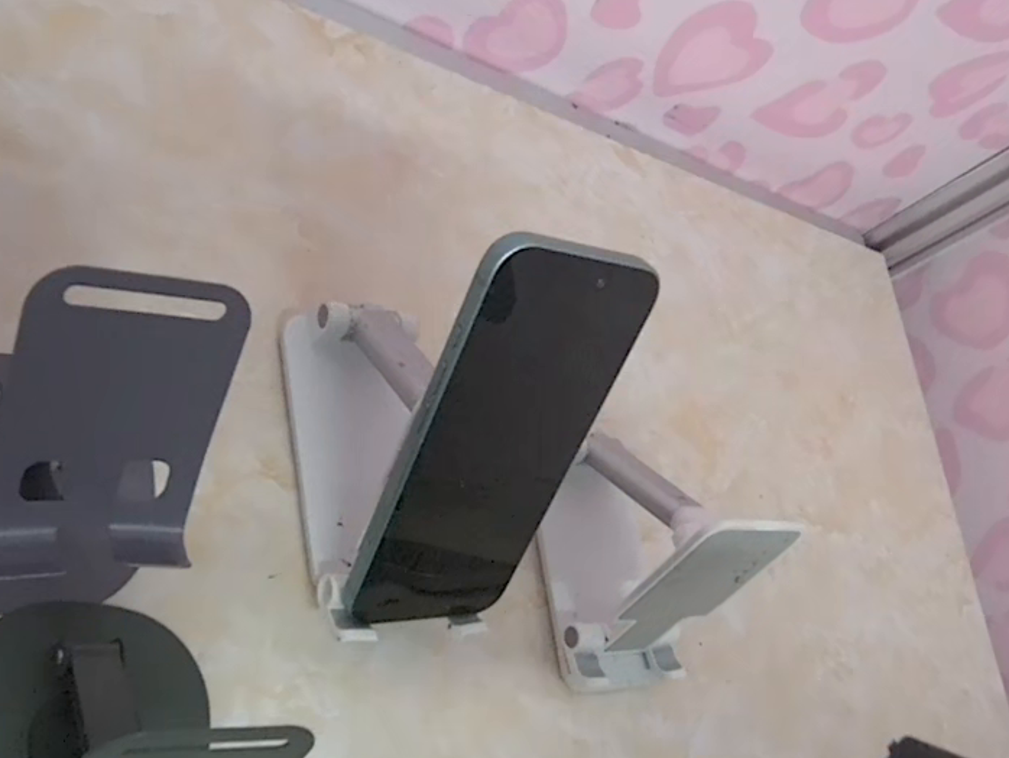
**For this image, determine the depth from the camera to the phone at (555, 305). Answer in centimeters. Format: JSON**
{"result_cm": 30.2}

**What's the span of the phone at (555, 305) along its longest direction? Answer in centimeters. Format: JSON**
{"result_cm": 14.6}

